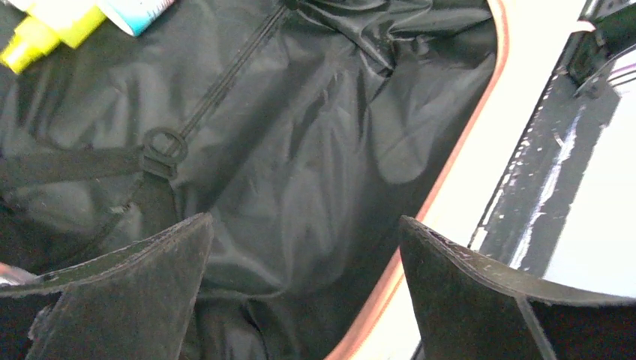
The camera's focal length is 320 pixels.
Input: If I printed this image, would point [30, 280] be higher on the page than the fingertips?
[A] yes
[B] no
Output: B
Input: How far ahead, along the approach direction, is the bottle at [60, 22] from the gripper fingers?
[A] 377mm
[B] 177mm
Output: B
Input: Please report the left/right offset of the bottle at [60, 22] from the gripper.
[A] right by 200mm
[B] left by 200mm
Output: B
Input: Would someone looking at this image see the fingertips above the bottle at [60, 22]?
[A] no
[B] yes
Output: A
